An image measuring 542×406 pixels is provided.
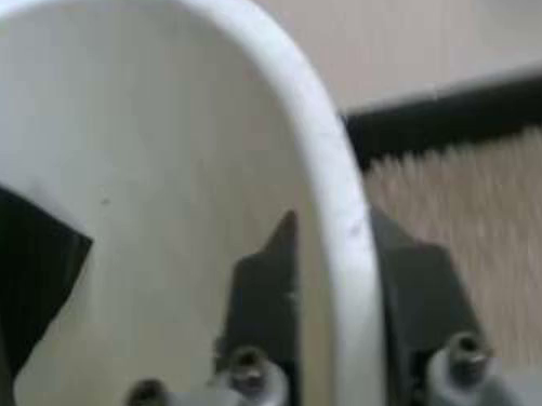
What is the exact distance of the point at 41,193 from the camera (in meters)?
0.218

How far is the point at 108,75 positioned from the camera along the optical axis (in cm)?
19.5

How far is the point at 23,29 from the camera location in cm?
19.4

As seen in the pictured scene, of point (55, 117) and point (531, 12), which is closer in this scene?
point (55, 117)

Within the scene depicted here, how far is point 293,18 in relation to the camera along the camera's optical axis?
0.435 metres

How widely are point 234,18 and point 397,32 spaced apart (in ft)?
1.033

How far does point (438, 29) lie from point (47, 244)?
35.0 centimetres

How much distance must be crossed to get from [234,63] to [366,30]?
30.4 cm

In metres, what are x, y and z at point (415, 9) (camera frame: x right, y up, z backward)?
(0.120, 0.121, -0.432)

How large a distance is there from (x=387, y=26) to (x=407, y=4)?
0.021m

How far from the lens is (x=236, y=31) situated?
161mm

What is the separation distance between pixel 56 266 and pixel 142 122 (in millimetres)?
58

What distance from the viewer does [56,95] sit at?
0.203m

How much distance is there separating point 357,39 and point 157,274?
11.15 inches

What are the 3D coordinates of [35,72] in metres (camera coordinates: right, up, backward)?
(-0.088, 0.037, -0.200)

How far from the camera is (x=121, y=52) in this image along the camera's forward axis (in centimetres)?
19.0

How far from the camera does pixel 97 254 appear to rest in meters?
0.226

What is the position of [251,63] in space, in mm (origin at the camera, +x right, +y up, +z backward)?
(-6, 31, -157)

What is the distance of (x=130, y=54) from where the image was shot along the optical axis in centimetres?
18.9

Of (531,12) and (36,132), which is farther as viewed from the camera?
(531,12)
